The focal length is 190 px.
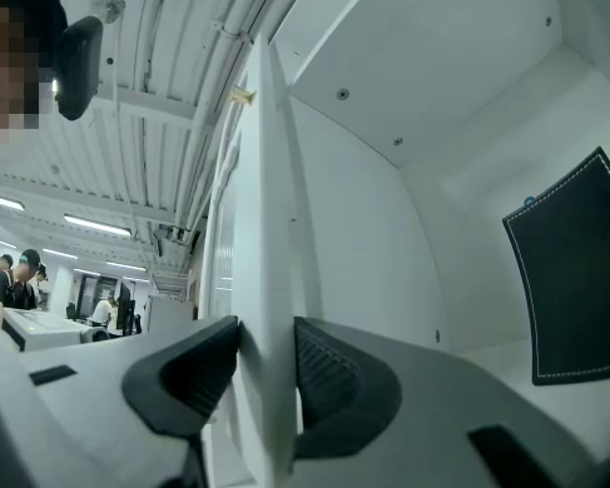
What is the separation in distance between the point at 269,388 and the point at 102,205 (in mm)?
3467

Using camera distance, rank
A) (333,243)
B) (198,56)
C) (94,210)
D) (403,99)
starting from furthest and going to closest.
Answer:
1. (94,210)
2. (198,56)
3. (403,99)
4. (333,243)

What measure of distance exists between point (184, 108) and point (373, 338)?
5.774 feet

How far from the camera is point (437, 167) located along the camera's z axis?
0.892 ft

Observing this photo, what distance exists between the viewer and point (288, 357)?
100mm

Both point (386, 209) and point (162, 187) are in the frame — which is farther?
point (162, 187)

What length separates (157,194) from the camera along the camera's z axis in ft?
6.783

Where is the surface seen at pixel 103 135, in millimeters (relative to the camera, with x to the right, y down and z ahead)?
(-1959, -1067, 1035)

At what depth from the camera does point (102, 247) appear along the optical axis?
3.154 meters

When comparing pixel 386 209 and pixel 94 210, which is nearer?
pixel 386 209

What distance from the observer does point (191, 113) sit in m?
1.093

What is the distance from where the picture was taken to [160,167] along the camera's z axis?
1.655 m

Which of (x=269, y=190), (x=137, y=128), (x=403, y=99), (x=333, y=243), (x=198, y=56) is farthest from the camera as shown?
(x=137, y=128)

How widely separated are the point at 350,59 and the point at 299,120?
0.297 ft

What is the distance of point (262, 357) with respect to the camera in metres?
0.095

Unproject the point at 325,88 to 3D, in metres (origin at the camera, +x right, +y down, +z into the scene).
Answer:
(0.030, -0.174, 0.176)

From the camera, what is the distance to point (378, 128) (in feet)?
0.779

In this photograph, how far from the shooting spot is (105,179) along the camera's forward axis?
5.047 feet

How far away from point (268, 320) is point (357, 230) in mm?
114

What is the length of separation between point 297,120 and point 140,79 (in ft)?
5.689

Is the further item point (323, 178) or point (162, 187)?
point (162, 187)

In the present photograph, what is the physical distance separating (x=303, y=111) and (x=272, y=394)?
244mm

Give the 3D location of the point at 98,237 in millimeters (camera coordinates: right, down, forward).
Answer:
(-4675, -49, 2778)
